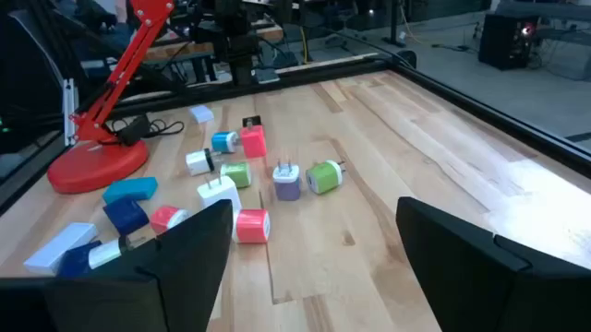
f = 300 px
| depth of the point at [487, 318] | 0.07 m. |
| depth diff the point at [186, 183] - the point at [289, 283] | 0.16 m. |
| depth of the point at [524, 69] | 2.74 m. |
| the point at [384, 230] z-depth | 0.31 m. |
